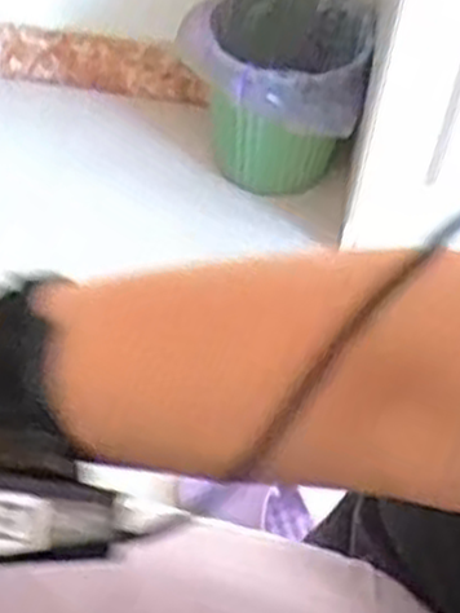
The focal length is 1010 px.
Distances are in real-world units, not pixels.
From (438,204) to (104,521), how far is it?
3.698 feet

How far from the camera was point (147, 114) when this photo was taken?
167.3cm

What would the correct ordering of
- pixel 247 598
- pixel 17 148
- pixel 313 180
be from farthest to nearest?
pixel 17 148
pixel 313 180
pixel 247 598

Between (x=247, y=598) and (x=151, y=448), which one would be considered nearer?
(x=151, y=448)

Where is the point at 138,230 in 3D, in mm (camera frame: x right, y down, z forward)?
(-173, -142, 1915)

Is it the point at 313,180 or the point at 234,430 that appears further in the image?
the point at 313,180

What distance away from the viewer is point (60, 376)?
0.338m

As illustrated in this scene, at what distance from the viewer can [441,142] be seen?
4.261ft

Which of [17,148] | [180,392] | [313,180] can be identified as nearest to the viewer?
[180,392]

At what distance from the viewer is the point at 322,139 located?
1.406 m

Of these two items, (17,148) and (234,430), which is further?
(17,148)

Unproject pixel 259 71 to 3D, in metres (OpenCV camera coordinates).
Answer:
(0.037, -0.303, 1.325)

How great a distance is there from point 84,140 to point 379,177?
55.6cm

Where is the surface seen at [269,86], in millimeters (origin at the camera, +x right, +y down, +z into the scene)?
(51, -289, 1347)

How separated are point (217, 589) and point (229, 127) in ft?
3.177

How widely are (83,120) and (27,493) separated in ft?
4.722

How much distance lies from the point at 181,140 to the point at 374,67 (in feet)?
1.498

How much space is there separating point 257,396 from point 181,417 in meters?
0.028

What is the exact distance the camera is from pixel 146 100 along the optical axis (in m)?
1.652

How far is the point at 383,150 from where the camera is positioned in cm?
139.9

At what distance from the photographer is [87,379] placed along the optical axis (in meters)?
0.336

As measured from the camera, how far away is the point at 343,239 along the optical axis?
1608 mm

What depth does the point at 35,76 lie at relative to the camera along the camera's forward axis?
1648 mm
